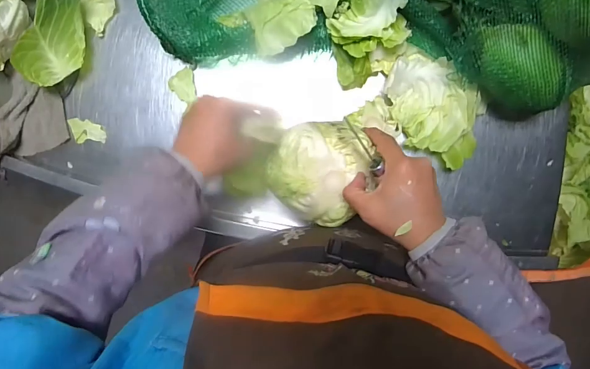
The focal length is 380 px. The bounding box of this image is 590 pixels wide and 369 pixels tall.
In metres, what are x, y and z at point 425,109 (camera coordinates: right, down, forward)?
(0.175, -0.094, 0.485)

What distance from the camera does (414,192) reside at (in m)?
0.345

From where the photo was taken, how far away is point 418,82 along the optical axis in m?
0.486

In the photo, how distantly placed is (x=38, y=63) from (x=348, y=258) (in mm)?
514

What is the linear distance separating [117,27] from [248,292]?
1.490ft

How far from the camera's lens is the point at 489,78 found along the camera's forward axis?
43.2 centimetres

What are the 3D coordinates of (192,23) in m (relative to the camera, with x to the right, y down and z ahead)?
(-0.128, -0.199, 0.435)

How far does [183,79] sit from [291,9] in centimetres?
17.5

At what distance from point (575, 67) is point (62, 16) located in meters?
0.729

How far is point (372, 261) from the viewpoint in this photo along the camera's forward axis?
34.7 cm

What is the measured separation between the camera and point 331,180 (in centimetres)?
38.7

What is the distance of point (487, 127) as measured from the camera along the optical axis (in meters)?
0.505

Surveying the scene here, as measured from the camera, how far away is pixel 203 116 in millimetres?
349

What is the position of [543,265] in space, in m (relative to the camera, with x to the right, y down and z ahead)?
(0.371, 0.141, 0.479)

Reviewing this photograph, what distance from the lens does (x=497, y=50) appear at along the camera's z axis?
0.396 m

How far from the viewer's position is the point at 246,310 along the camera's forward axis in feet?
0.793
